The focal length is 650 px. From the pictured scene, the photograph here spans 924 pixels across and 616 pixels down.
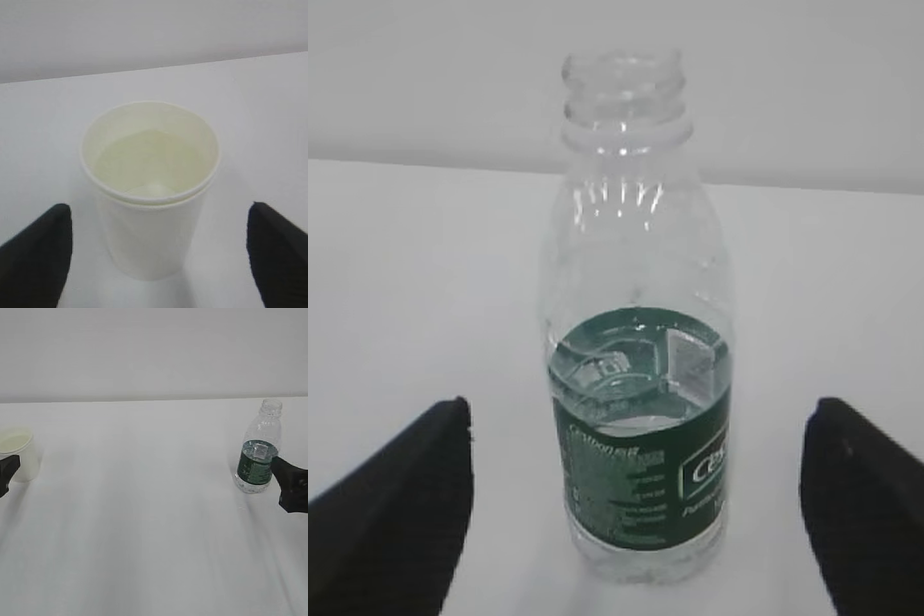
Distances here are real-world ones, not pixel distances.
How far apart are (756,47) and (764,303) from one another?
18.6 centimetres

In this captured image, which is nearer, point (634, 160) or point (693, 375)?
point (693, 375)

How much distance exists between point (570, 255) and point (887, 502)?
339 millimetres

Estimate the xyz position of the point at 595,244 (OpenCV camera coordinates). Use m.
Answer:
(-0.014, -0.041, 0.419)

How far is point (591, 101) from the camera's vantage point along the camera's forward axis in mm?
478

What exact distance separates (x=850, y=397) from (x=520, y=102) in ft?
1.09

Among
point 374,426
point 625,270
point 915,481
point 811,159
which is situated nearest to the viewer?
point 915,481

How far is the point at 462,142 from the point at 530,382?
28.0cm

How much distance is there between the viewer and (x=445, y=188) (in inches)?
19.55

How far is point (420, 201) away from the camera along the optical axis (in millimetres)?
481

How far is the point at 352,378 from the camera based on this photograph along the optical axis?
332mm

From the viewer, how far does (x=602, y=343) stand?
0.589 ft

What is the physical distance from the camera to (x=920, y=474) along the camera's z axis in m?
0.09

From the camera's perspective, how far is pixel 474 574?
9.55 inches

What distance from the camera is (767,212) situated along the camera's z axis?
1.438ft

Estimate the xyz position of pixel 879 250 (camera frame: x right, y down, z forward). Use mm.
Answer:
(161, -36, 392)

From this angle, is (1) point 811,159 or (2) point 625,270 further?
(1) point 811,159

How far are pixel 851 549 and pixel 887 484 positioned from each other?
1.6cm

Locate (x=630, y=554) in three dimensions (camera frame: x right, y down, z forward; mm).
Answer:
(5, 80, 216)

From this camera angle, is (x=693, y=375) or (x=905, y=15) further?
(x=905, y=15)

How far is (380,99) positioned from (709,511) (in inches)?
17.36

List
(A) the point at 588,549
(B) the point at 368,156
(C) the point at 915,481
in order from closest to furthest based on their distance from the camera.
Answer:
(C) the point at 915,481 < (A) the point at 588,549 < (B) the point at 368,156

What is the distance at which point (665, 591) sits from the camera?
0.23 meters
